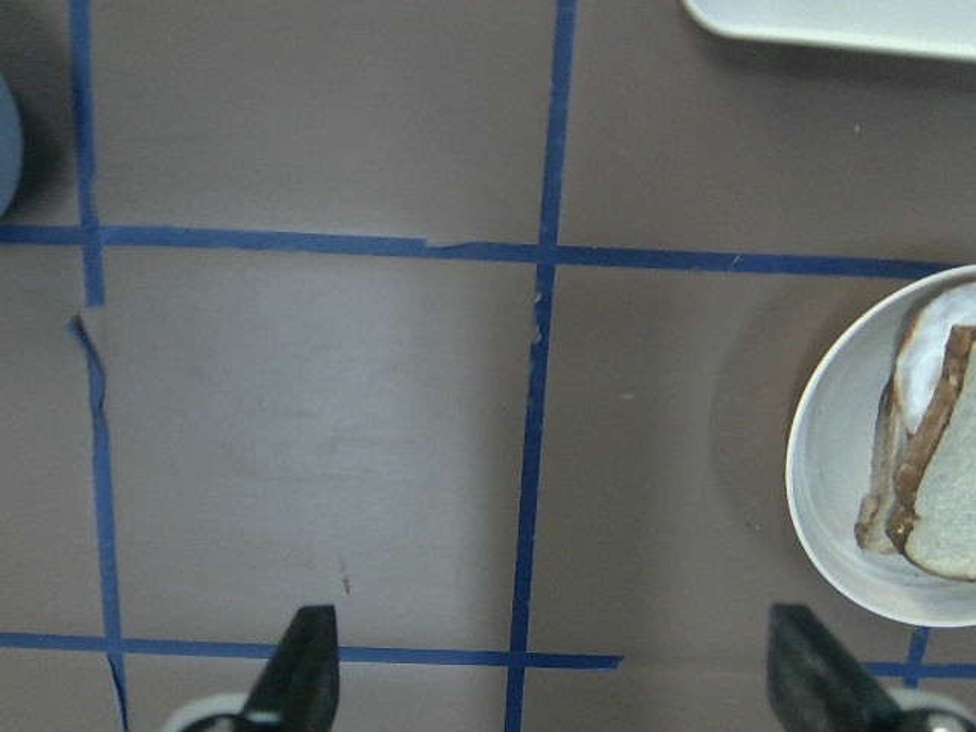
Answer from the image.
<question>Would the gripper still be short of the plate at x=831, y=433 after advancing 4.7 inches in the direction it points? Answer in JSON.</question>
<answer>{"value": true}</answer>
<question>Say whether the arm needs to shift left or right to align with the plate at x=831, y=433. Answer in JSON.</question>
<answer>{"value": "right"}</answer>
